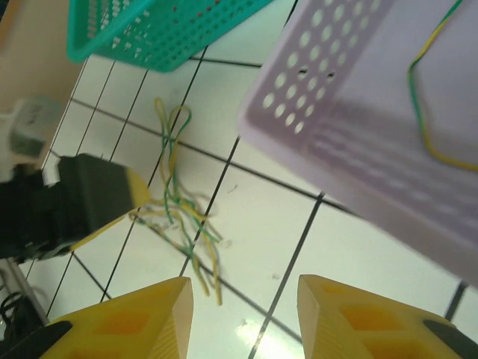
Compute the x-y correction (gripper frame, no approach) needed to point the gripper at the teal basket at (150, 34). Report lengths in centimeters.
Left 8.9 centimeters, up 7.4 centimeters

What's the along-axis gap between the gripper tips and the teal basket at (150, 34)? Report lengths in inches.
9.8 inches

